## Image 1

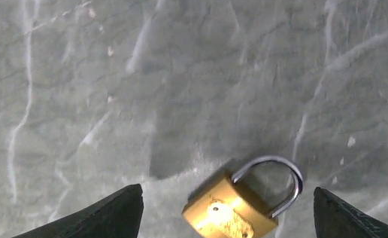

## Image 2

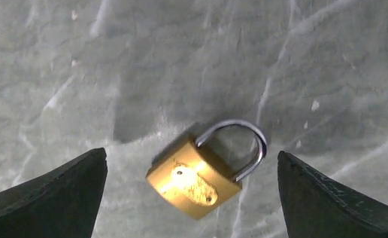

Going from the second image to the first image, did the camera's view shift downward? no
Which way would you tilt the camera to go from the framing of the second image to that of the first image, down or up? up
